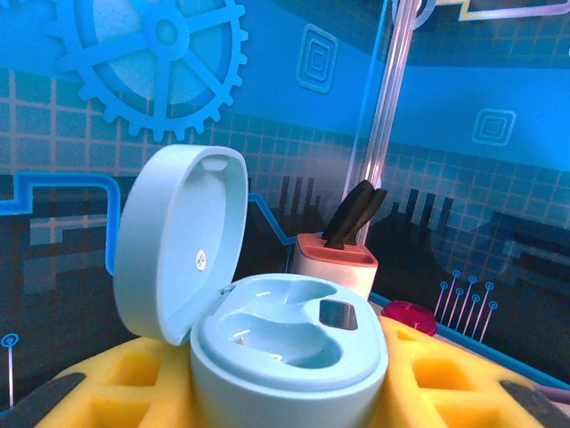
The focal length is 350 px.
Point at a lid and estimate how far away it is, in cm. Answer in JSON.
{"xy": [183, 218], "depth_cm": 7.2}
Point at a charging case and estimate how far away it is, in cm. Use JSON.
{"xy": [289, 354], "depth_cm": 6.7}
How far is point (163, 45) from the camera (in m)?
0.469
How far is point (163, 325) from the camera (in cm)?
5.9
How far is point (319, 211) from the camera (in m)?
0.851
